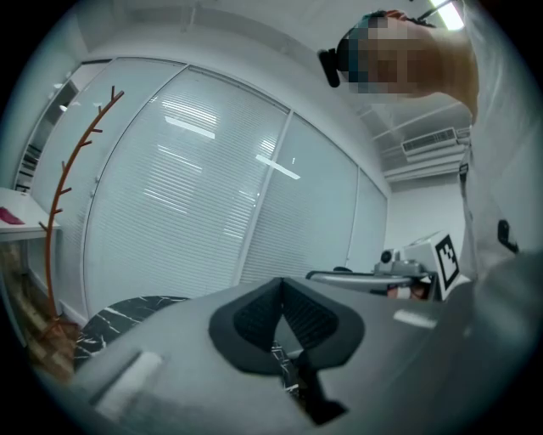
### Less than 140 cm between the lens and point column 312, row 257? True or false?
true

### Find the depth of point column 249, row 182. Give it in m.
The depth is 0.872 m.

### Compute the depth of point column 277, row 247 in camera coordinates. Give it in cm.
That's 94.3 cm.

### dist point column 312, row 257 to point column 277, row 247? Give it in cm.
They're about 37.5 cm apart.

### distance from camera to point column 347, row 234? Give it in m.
Maybe 1.335 m.

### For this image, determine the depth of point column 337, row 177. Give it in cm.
Approximately 129.3 cm.

